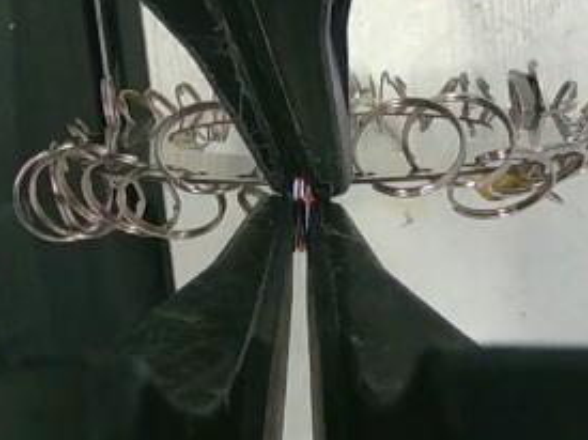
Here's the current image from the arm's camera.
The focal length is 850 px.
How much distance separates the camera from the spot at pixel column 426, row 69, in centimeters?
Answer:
Around 35.4 centimeters
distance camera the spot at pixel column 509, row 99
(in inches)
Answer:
Around 13.8 inches
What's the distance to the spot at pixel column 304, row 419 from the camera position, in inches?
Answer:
Around 15.6 inches
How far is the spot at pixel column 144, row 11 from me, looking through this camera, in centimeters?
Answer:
Around 36.8 centimeters
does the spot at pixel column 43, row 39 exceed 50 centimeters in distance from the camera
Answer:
No
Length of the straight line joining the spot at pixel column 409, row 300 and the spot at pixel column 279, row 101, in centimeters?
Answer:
Around 4.1 centimeters
